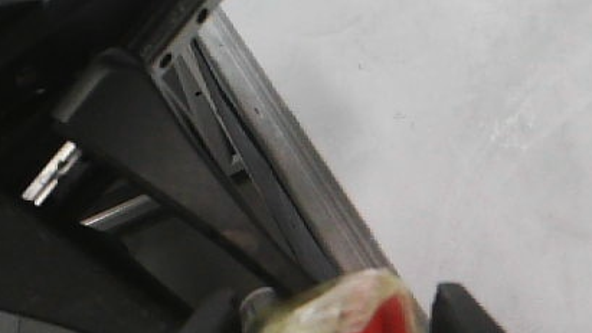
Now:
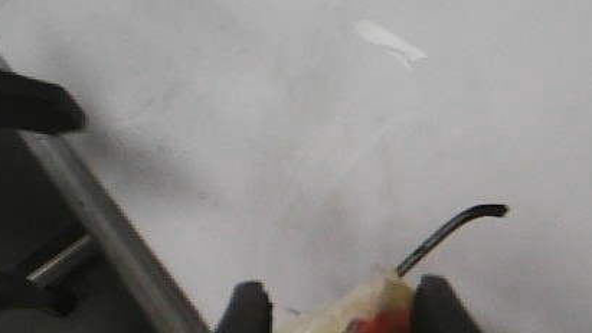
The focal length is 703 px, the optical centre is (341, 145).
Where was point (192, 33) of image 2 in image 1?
out of view
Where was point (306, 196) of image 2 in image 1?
[527, 126]
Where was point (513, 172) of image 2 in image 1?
out of view
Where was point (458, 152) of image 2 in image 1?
out of view
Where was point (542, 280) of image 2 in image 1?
out of view
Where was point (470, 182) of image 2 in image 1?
out of view
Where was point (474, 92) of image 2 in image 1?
out of view
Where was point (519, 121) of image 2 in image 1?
out of view
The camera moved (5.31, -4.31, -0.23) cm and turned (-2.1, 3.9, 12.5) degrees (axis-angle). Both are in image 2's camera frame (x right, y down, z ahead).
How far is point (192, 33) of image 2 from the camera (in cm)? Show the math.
Match in image 1: out of view, so can't triangulate
Depth ≈ 27.9 cm
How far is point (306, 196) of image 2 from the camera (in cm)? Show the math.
Match in image 1: (527, 126)
Lens distortion: small
Without the rotation = (527, 126) rotated by (2.1, -3.9, -12.5) degrees = (466, 67)
Shift in x = 466 − 306 = 160 px
Pixels from centre = 466 − 341 = 125 px
Depth = (focal length × move right − pixels from centre × move ahead) / shift = (703 × 5.31 − 125 × (-0.23)) / 160 = (3732.93 − (-28.75)) / 160 = 3761.68 / 160 = 23.5 cm
